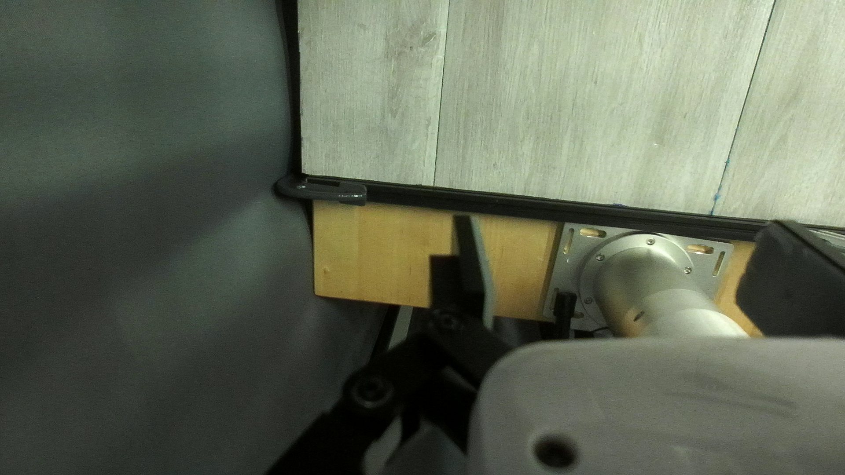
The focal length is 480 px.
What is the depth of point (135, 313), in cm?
31.9
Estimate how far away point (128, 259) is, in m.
0.312
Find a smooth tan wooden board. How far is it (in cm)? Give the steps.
Location: (371, 40)
Opposite edges: (301, 92), (440, 92)
Apparent size = 440 − 301 = 139 px
Physical size ≈ 15.4 cm
Distance from the camera = focal length × physical size ÷ apparent size = 480 × 15.4 ÷ 139 = 53.2 cm
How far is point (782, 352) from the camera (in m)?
0.079
